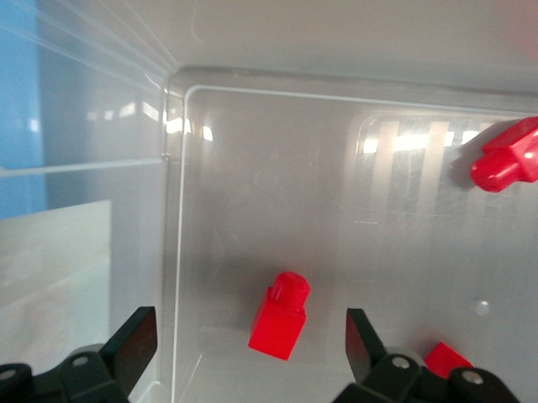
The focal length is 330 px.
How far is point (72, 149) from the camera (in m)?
0.250
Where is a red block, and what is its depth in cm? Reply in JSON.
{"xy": [281, 316], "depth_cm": 22.7}
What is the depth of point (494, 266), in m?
0.256
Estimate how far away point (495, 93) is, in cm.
23.6
